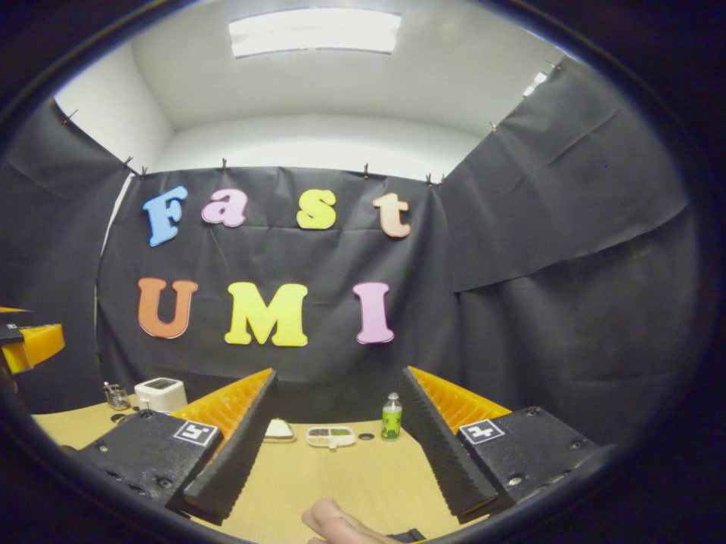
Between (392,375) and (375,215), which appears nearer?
(392,375)

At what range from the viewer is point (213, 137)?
66.03 inches

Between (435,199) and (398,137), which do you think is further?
(398,137)

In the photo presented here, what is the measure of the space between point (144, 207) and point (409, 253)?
1431 mm

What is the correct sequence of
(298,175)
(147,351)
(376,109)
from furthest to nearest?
(376,109), (298,175), (147,351)

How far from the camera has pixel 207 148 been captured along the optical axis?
161.8 centimetres

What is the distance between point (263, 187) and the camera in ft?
3.94

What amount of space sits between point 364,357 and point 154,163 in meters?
2.61

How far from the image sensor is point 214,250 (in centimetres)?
100.3

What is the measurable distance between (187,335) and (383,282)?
3.091ft

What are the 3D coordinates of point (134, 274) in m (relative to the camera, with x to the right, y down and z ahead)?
(-1.039, 0.005, 0.755)

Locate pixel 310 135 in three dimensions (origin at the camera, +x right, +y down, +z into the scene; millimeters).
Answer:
(-435, -1415, 1864)

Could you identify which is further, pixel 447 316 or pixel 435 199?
pixel 435 199

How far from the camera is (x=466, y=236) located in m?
1.11

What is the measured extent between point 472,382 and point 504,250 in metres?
0.65

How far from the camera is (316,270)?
1120 mm

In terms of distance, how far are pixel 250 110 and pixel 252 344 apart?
256.2 centimetres

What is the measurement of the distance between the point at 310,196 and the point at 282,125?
1.38m

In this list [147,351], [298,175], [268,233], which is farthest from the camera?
[298,175]

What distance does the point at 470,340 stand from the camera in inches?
38.79

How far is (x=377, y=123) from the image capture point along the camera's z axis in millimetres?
2134

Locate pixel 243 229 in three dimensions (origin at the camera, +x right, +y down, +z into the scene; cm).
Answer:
(-58.1, -24.3, 108.0)

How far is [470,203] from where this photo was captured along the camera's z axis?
1.09 metres
